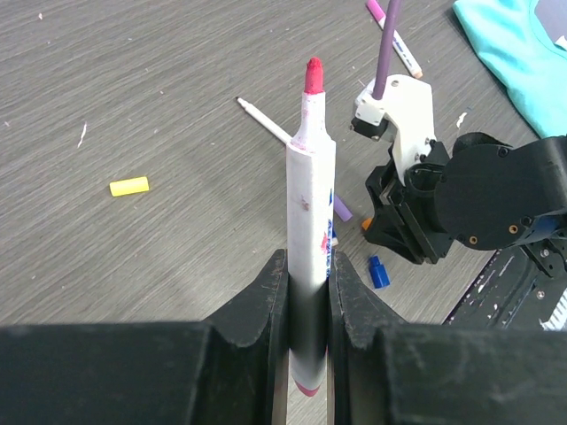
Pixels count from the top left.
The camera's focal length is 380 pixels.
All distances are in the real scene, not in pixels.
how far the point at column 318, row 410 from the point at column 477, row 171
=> The 3D distance between the point at column 318, row 410 and the point at column 477, row 171 comes to 26.3 cm.
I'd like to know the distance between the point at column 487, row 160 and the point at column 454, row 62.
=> Going straight from the point at column 487, row 160 to the point at column 454, row 62 covers 41.1 cm.
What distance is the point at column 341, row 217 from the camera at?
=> The estimated depth of the point at column 341, row 217 from the camera is 40.1 cm.
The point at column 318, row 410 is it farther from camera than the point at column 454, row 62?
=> No.
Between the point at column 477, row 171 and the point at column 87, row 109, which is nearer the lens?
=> From the camera's viewpoint, the closer of the point at column 87, row 109 and the point at column 477, row 171 is the point at column 477, row 171.
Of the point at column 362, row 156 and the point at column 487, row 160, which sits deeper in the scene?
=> Of the point at column 362, row 156 and the point at column 487, row 160, the one sitting further away is the point at column 362, row 156.
